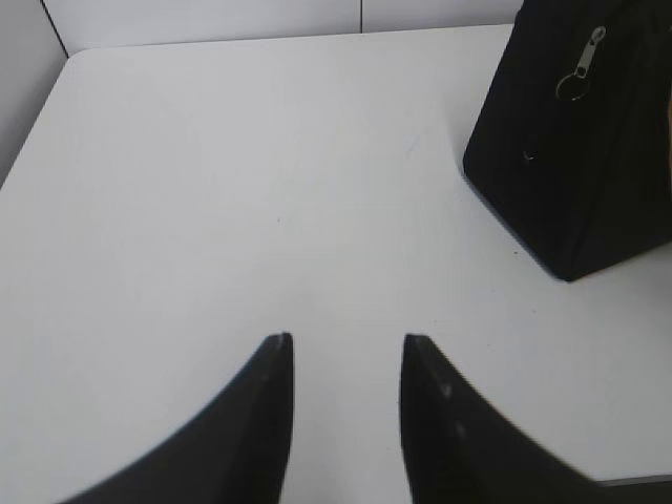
Along the approach vector, what's the offset from the TCP to the bag near (x=579, y=135)?
[1] 521 mm
[2] 263 mm
[2]
how far sideways is the bag near (x=579, y=135) from the tool tip
[1] right: 164 mm
[2] left: 164 mm
[1]
To aim at the bag near (x=579, y=135), must I shift up or down in what my camera sees?
[1] down
[2] up
[2]
